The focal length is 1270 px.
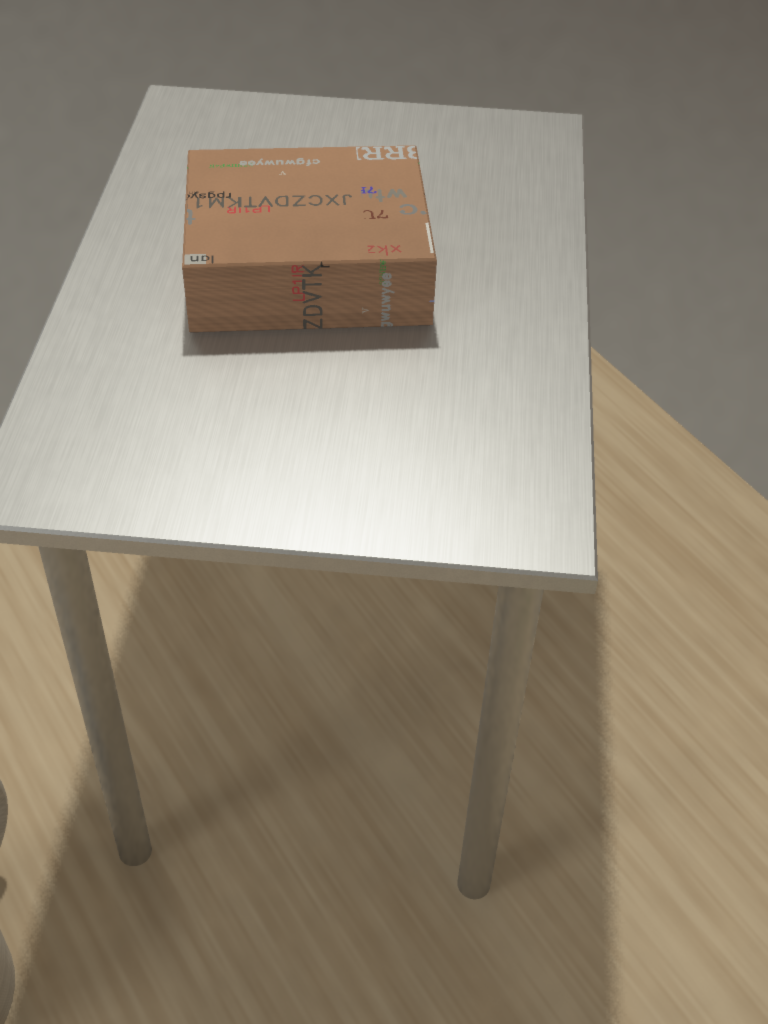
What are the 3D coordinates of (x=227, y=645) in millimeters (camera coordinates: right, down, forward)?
(-80, 68, 648)

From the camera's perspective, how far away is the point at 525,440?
0.406m

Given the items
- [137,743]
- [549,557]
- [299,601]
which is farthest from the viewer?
[299,601]

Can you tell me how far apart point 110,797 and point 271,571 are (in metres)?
0.189

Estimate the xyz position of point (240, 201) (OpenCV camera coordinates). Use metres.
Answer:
(-0.050, -0.108, 0.444)

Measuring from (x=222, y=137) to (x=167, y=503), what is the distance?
0.209 meters

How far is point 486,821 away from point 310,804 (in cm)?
10.9

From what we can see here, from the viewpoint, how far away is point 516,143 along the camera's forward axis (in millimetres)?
529

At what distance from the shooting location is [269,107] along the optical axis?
0.544m

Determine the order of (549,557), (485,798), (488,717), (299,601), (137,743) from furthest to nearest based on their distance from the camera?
1. (299,601)
2. (137,743)
3. (485,798)
4. (488,717)
5. (549,557)

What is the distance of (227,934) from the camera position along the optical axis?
543 mm

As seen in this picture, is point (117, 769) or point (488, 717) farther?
point (117, 769)

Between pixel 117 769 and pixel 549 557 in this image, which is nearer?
pixel 549 557

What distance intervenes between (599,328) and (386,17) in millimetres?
1109

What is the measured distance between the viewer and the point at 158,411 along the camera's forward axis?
0.411m

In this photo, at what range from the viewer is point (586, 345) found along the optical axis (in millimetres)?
439

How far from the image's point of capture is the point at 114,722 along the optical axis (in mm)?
486

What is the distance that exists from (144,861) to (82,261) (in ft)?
0.871

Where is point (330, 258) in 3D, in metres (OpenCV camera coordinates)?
(-0.018, -0.084, 0.422)

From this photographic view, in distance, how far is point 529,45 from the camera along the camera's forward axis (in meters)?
2.680

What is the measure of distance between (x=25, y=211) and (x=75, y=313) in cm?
190.3

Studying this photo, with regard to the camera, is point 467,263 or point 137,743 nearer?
point 467,263

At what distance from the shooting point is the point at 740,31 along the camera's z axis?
9.010ft
